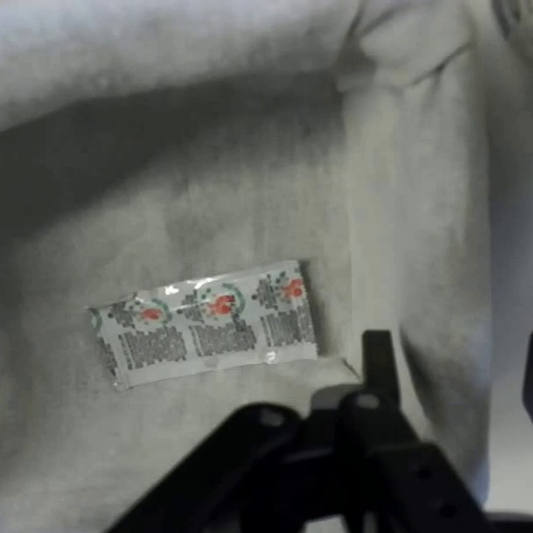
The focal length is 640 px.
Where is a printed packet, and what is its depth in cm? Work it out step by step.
Pixel: (207, 326)
Opposite edges: (101, 347), (309, 308)
Size in the image = √((309 - 101)² + (347 - 308)²) = 212 px
Physical size ≈ 7.3 cm
Depth = focal length × physical size / size in the image = 640 × 7.3 / 212 = 22.0 cm
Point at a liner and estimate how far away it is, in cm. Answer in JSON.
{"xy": [441, 201], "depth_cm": 13.2}
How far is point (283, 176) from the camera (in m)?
0.202
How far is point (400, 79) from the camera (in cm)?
12.5
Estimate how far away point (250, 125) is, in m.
0.196
